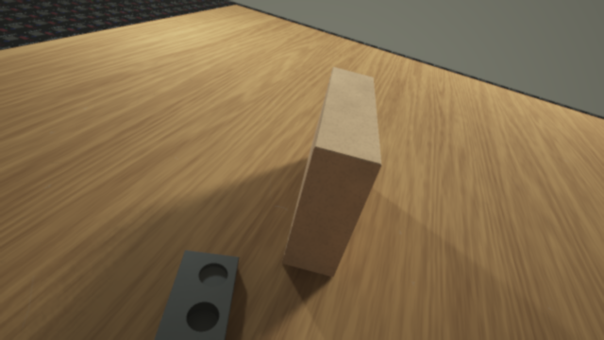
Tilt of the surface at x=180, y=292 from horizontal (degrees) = 0
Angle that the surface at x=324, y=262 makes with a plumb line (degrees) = 0
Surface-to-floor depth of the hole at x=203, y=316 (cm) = 0.9
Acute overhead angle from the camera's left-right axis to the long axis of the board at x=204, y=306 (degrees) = 89
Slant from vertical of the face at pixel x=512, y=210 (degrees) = 90
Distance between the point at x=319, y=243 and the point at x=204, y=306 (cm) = 8.5
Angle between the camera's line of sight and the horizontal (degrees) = 35
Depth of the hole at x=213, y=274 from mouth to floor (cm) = 0.4
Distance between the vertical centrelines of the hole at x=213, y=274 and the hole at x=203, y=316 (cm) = 2.9
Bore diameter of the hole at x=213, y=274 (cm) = 1.9
